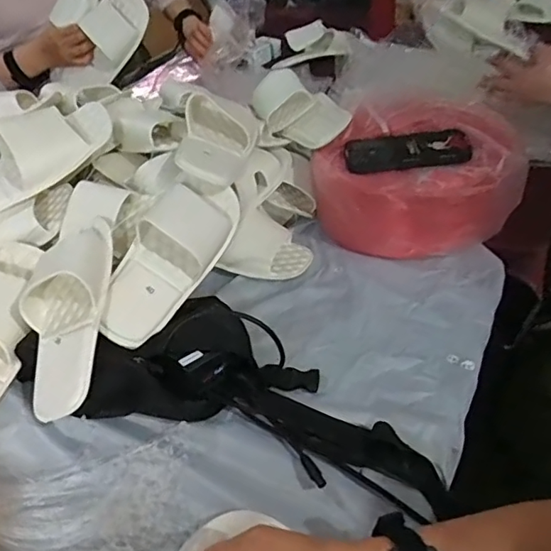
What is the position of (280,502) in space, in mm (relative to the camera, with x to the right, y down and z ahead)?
(4, 208, 490)

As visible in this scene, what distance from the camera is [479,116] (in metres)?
0.74

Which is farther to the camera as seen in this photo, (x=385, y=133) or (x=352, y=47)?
(x=352, y=47)

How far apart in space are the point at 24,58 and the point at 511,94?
962 mm

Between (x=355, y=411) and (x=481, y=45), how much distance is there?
779mm

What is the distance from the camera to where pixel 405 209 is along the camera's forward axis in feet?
2.24

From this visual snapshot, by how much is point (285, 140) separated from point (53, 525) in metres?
0.60

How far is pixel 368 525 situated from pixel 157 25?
55.48 inches

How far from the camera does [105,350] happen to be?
22.40 inches

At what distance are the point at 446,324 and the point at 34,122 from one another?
0.58 metres

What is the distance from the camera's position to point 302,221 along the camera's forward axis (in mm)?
818

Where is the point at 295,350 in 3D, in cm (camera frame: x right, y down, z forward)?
(2.3, 8.8, 62.7)

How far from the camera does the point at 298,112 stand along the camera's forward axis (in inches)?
35.50

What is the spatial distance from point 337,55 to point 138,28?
47.3 cm

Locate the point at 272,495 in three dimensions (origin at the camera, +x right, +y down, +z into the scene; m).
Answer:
(-0.003, 0.204, 0.494)

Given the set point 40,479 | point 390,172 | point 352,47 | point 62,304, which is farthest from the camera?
point 352,47

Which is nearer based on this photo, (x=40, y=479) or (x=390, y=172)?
(x=40, y=479)

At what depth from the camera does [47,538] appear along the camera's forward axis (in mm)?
469

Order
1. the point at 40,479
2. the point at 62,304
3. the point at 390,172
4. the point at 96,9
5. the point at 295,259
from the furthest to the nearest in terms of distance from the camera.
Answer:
the point at 96,9 > the point at 295,259 > the point at 390,172 > the point at 62,304 > the point at 40,479

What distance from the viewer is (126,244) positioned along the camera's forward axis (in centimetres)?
66.6

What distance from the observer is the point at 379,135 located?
2.586 ft

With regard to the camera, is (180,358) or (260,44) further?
(260,44)

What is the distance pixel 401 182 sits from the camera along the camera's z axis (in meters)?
0.68
